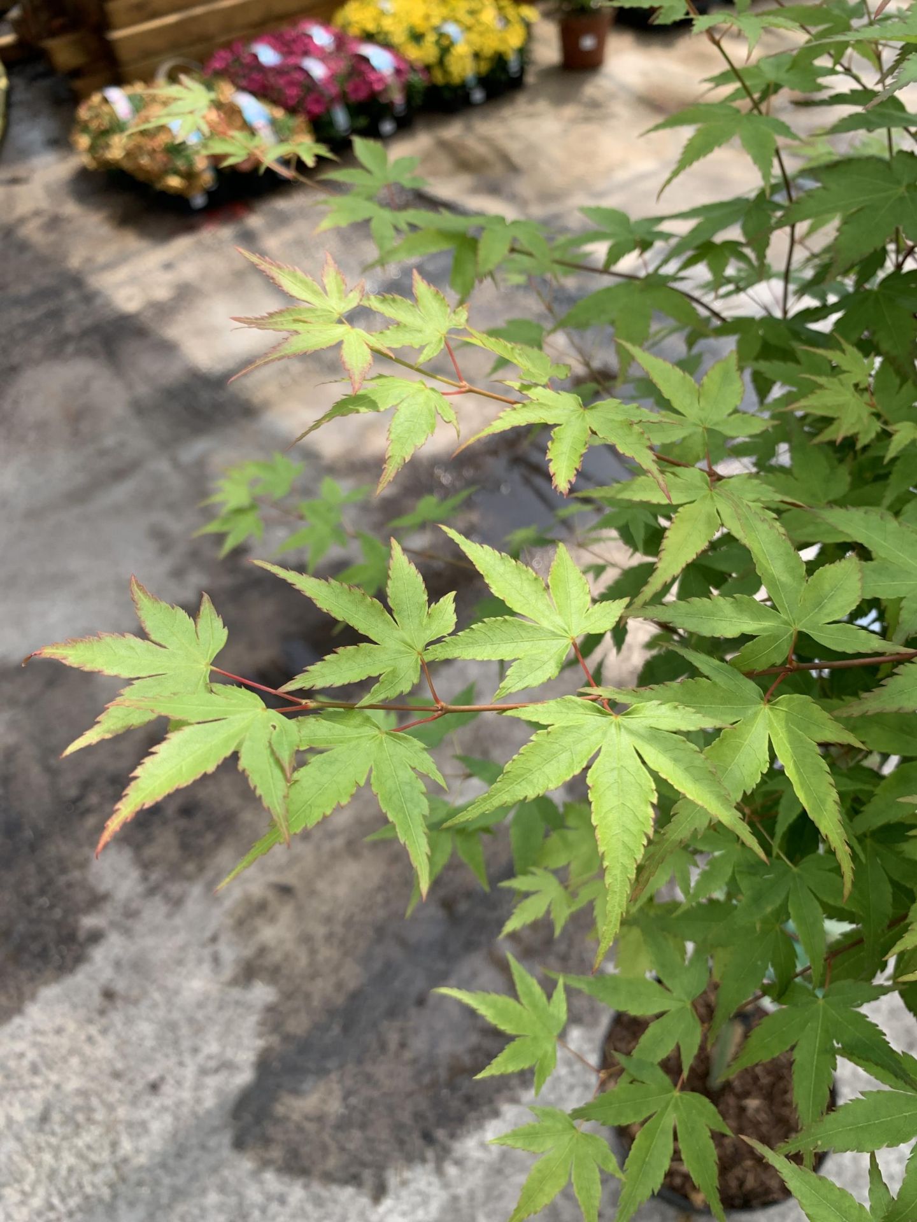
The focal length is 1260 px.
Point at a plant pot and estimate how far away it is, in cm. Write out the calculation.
Pixel: (739, 1109)
Endpoints: (646, 1018), (780, 1204)
Apparent span = √((780 − 646)² + (1204 − 1018)²) = 229 px
True span ≈ 22.0 cm
Depth = focal length × true span ÷ apparent span = 1260 × 22.0 ÷ 229 = 121.0 cm
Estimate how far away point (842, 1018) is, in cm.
81.9
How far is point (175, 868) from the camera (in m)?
1.545
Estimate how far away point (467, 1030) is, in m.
1.394
